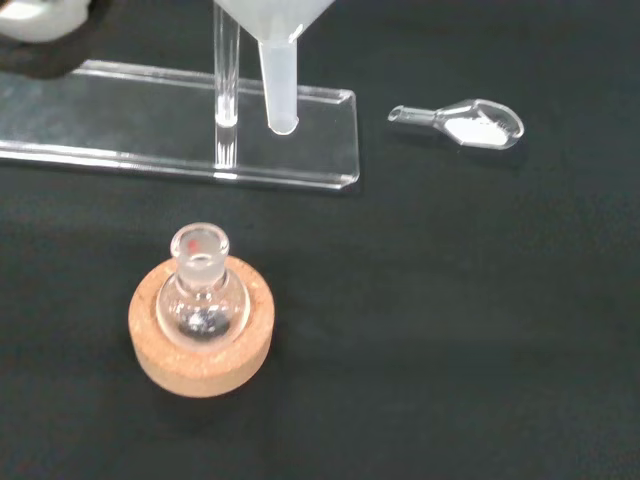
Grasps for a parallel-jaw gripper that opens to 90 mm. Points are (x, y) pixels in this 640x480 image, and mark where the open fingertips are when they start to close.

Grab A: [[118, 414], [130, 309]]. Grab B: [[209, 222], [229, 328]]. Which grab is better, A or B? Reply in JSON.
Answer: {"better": "B", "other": "slips"}

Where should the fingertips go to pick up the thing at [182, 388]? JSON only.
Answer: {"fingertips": [[151, 265], [247, 261]]}

